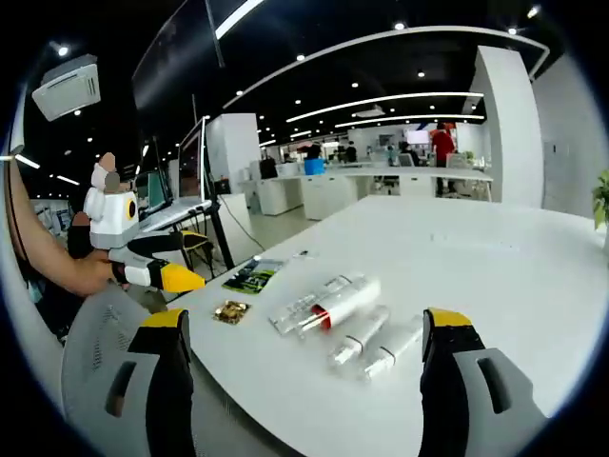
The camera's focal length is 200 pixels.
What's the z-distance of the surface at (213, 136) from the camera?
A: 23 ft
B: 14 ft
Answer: B
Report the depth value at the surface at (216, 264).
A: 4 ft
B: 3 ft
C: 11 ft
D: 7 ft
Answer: D
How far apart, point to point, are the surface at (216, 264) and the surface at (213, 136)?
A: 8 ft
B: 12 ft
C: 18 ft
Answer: B
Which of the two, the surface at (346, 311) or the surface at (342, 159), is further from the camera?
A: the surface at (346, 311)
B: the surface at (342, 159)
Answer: B
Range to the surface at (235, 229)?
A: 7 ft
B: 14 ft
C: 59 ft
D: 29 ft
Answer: A
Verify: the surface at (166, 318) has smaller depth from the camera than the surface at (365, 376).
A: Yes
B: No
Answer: A
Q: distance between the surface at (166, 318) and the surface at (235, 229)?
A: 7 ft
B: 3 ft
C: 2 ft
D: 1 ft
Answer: A
